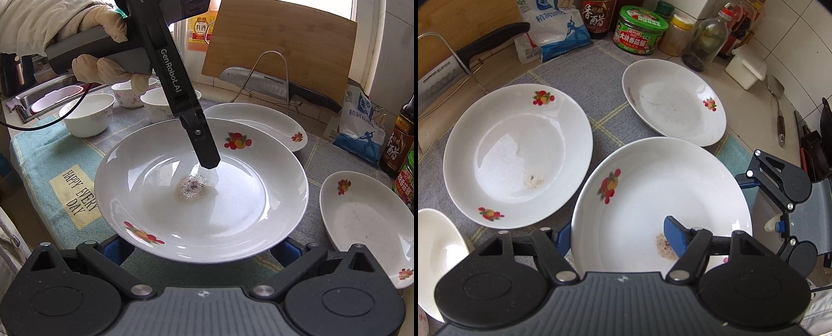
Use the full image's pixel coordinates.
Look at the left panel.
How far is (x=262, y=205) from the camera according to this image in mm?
162

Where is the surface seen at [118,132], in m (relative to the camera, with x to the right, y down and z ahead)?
(-0.163, -0.068, 0.356)

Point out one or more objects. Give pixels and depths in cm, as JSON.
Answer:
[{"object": "smooth wooden cutting board", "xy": [280, 39], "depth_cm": 40.1}, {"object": "plate", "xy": [238, 214], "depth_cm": 15.6}, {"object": "brushed-metal knife blade", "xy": [261, 82], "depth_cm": 44.5}]

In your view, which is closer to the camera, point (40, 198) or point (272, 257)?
point (272, 257)

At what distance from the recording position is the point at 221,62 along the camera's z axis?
0.487 m

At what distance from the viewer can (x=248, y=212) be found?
158 mm

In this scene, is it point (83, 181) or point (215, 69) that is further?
point (215, 69)

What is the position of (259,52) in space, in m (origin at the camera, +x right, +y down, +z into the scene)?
(0.126, -0.281, 0.435)

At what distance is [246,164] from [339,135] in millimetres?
303

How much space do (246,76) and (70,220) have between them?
0.460 meters

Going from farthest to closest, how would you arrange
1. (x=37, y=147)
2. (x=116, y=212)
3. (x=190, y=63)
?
(x=190, y=63) > (x=37, y=147) > (x=116, y=212)

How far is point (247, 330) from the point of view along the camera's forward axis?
0.127 feet

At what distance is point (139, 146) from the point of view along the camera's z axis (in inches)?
7.37

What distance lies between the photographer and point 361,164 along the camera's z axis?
327 millimetres

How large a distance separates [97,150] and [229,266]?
0.269 meters

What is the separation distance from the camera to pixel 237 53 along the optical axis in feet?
1.508

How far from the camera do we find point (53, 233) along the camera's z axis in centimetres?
17.9

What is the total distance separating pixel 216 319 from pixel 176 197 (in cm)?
12.9
